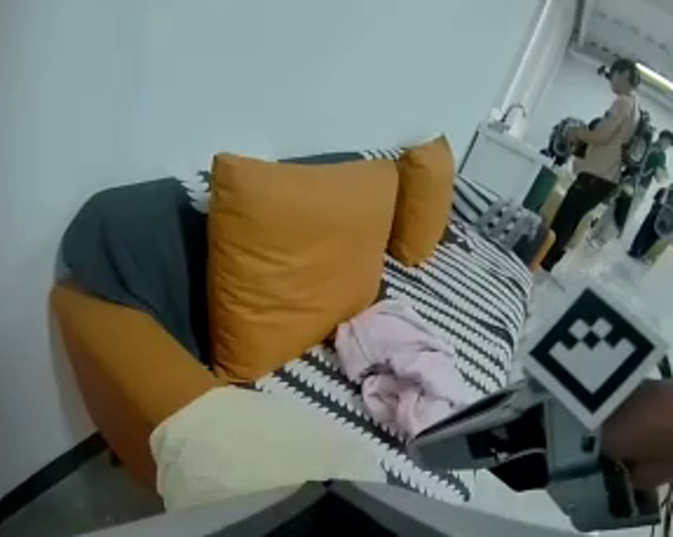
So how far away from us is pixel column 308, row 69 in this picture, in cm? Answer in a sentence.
The range from the camera to pixel column 308, row 69 is 68.6cm.
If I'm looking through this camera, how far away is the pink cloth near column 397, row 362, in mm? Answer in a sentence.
The distance from the camera to the pink cloth near column 397, row 362 is 590mm.
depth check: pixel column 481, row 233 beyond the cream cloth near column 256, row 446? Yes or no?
yes
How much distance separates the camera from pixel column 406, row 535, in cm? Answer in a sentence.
From where the picture was taken, pixel column 406, row 535 is about 6.4cm away.
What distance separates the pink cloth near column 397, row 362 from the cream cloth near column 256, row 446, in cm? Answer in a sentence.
distance from the pink cloth near column 397, row 362 to the cream cloth near column 256, row 446 is roughly 33.7cm
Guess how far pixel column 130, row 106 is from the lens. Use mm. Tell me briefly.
From the lens, pixel column 130, row 106 is about 430mm away.
